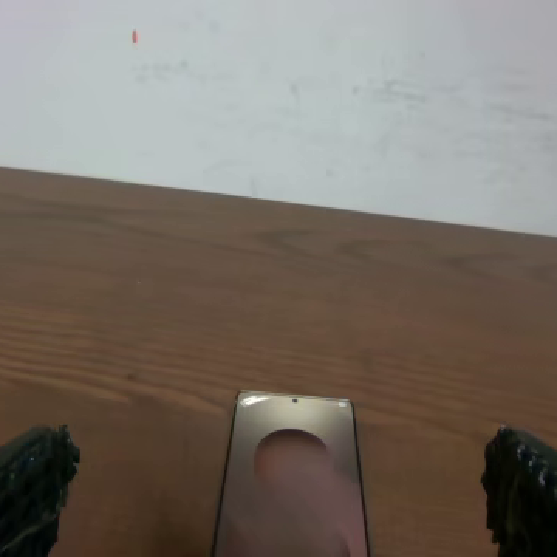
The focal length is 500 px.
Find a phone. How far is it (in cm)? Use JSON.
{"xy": [293, 509], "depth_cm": 26.9}
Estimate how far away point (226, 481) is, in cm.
27.9
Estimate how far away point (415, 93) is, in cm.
54.9
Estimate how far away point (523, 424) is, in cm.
34.1
